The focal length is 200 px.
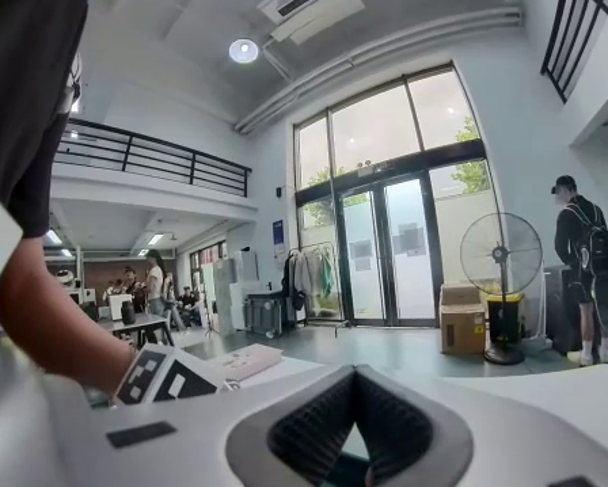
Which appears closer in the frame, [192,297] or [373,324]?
[373,324]

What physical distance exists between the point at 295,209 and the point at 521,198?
13.073ft

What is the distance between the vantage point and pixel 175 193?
3.720m

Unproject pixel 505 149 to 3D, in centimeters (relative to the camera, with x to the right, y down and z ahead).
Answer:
(259.7, -137.6, 182.3)

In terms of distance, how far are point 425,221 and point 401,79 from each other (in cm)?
288.7

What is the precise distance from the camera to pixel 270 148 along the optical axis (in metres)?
4.811

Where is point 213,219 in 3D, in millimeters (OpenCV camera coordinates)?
(-2116, -579, 4830)

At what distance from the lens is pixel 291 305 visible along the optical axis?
12.926 feet

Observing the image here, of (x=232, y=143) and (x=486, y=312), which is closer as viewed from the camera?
(x=486, y=312)

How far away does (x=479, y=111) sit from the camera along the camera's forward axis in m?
2.049

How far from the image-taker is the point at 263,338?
3524 millimetres

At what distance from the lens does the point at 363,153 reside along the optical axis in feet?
11.596

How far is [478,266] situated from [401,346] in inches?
55.55

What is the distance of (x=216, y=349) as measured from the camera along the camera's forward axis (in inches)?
126.17

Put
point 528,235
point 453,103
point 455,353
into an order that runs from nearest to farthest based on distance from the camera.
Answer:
1. point 528,235
2. point 455,353
3. point 453,103

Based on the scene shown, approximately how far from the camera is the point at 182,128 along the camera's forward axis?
4058mm

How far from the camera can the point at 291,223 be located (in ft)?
14.067

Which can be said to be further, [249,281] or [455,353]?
[249,281]

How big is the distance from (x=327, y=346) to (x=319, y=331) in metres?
0.765

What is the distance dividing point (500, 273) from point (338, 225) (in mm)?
2699

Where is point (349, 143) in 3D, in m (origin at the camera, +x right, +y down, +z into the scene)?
(0.811, -1.969, 3.754)

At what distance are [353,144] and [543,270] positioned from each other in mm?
3630

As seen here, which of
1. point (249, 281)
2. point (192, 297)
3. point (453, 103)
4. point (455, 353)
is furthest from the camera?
point (192, 297)
